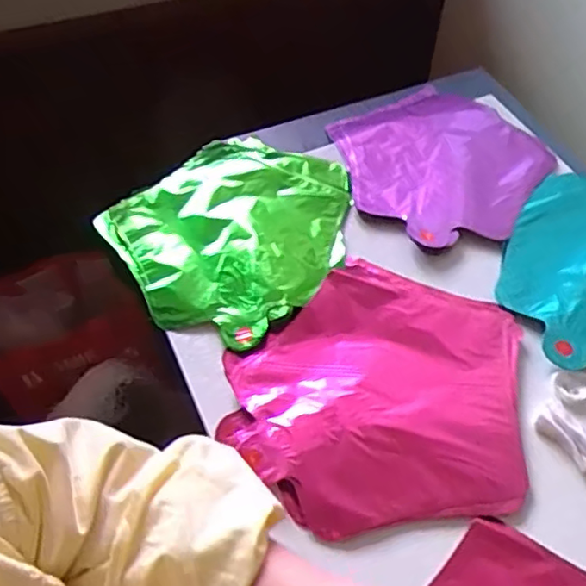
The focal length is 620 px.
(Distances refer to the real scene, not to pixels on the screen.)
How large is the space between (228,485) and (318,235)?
33.3 cm

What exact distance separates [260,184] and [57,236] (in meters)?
0.685

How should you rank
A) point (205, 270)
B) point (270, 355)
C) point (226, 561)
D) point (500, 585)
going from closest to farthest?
1. point (226, 561)
2. point (500, 585)
3. point (270, 355)
4. point (205, 270)

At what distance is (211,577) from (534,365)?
34.8 cm

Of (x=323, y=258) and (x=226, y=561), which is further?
(x=323, y=258)

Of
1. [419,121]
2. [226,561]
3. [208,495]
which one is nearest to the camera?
[226,561]

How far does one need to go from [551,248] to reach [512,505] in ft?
0.901

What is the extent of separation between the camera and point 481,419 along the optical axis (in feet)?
1.666

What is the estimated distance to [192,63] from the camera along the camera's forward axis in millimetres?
1190

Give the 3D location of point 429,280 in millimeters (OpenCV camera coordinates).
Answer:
(135, -12, 610)

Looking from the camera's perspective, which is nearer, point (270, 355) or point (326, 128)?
point (270, 355)

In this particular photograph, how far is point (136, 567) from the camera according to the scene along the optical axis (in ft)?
1.094

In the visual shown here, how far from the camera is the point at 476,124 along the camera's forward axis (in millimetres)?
760

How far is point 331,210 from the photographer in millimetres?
663

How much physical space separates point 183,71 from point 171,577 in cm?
108.1

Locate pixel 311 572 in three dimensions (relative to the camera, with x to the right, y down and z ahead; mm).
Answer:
(10, 146, 321)

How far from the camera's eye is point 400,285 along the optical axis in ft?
1.955

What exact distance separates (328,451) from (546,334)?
0.750 feet

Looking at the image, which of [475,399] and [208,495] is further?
[475,399]

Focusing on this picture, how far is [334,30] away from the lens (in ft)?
3.831

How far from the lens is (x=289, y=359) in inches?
21.45

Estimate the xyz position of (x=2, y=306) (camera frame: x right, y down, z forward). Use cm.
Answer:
(-53.2, 2.4, 112.6)

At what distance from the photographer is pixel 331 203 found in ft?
2.193
